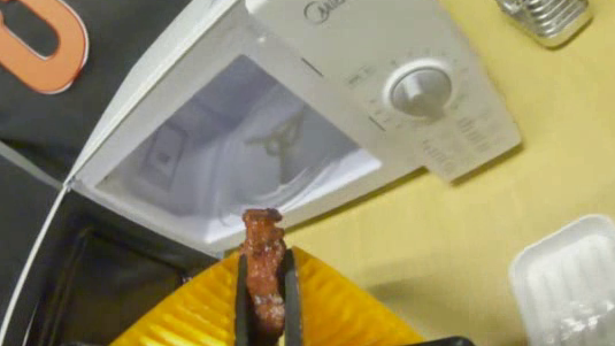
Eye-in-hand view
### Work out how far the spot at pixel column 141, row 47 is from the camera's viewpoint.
62.4 centimetres

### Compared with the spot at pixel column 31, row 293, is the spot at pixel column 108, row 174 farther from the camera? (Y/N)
Y

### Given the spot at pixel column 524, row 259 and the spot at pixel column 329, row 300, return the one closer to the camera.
The spot at pixel column 329, row 300

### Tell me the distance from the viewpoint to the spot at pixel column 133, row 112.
26.5 centimetres

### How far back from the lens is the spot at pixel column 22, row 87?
67.7 centimetres

